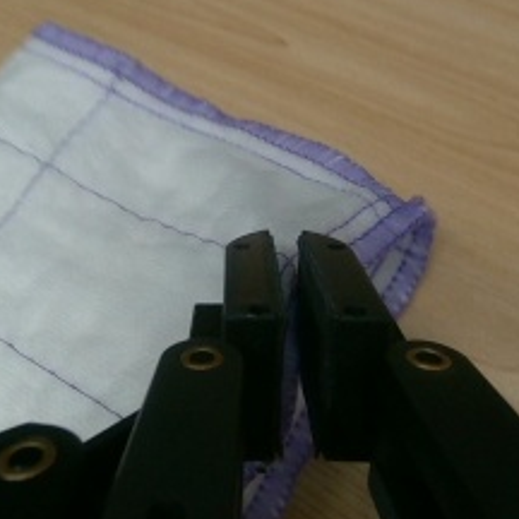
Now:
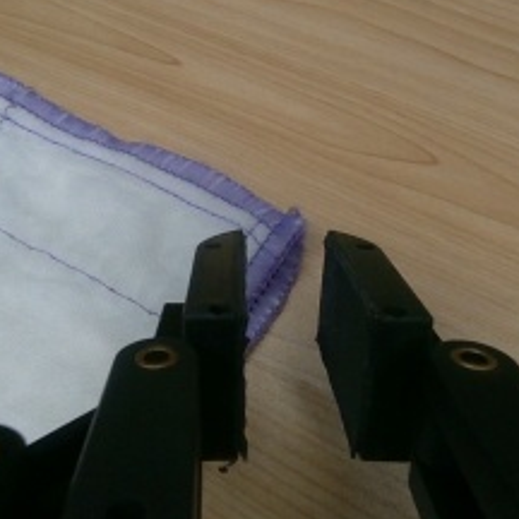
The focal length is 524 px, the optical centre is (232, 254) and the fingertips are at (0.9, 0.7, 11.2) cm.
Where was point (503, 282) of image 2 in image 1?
out of view
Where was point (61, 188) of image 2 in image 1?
[170, 160]
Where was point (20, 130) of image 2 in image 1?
[127, 104]
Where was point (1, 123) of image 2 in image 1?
[108, 96]
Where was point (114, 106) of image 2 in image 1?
[220, 87]
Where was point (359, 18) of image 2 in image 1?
out of view
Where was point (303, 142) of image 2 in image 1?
[422, 130]
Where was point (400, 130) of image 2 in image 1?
out of view
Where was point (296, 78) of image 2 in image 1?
[412, 61]
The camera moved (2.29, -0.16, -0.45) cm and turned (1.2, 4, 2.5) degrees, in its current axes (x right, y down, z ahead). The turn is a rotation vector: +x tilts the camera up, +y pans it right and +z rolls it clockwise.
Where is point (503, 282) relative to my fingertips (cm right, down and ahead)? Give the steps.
Same point in image 1: out of view, so can't triangulate
Depth ≈ 14.4 cm
Right of the camera = (x - centre x) · depth / focal length = (503 - 232) · 14.4 / 524 = 7.4 cm
Down from the camera = (y - centre y) · depth / focal length = (282 - 254) · 14.4 / 524 = 0.8 cm
From the fingertips = (right, down, depth) - fingertips = (7.4, 0.8, 14.4) - (0.9, 0.7, 11.2) = (6.5, 0.1, 3.2) cm
Is that point where the fingertips would close? no
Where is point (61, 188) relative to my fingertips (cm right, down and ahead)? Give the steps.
Same point in image 1: (170, 160)
Lens distortion: small
Without the rotation = (170, 160) rotated by (-1.2, -4, -2.5) degrees = (129, 174)
Disparity in x = 129 - 61 = 68 px
Pixels from centre = 129 - 232 = -103 px
Depth = (focal length · move right - pixels from centre · move ahead) / disparity = (524 · 2.29 - (-103) · (-0.45)) / 68 = (1199.96 - 46.35) / 68 = 1153.61 / 68 = 17.0 cm
Right of the camera = (x - centre x) · depth / focal length = (61 - 232) · 17.0 / 524 = -5.5 cm
Down from the camera = (y - centre y) · depth / focal length = (188 - 254) · 17.0 / 524 = -2.1 cm
From the fingertips = (right, down, depth) - fingertips = (-5.5, -2.1, 17.0) - (0.9, 0.7, 11.2) = (-6.4, -2.8, 5.8) cm
Is that point where the fingertips would close? no
